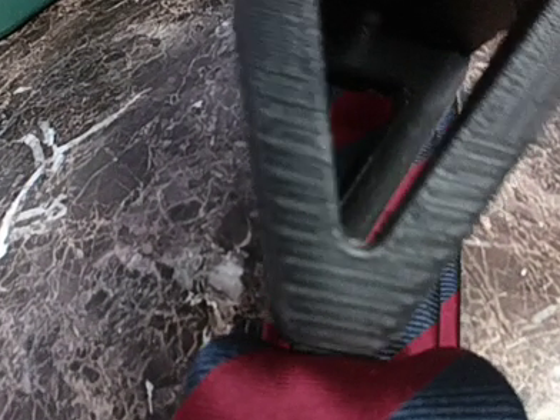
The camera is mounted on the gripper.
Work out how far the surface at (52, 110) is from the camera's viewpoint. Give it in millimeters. 194
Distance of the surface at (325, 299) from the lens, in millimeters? 62
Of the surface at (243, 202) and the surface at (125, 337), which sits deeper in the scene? surface at (243, 202)
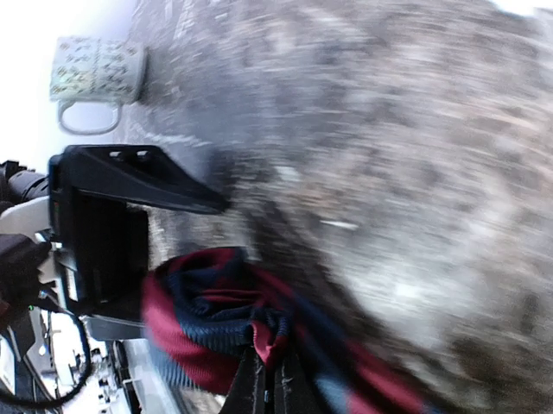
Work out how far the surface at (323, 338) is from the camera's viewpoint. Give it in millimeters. 87
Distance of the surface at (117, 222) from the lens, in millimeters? 165
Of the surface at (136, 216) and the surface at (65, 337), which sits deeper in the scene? surface at (65, 337)
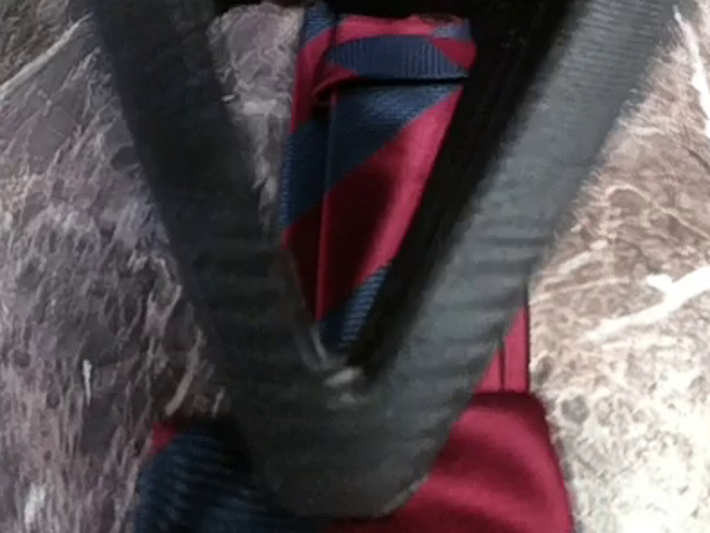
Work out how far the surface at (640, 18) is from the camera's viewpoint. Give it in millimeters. 48
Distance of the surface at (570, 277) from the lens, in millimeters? 126
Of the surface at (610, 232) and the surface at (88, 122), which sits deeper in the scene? surface at (88, 122)
